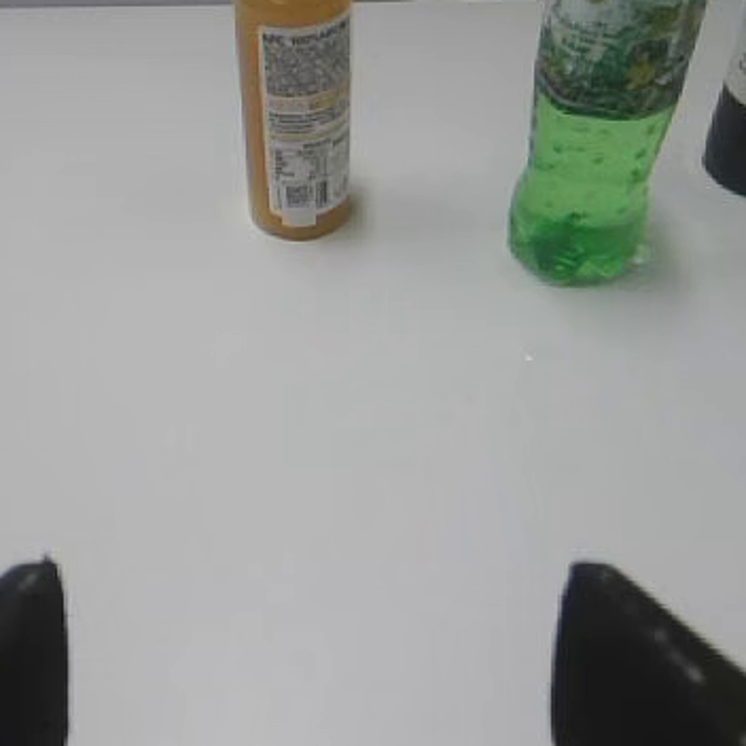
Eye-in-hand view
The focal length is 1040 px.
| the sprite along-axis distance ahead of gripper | 321 millimetres |
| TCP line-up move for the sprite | right by 120 millimetres and up by 30 millimetres |
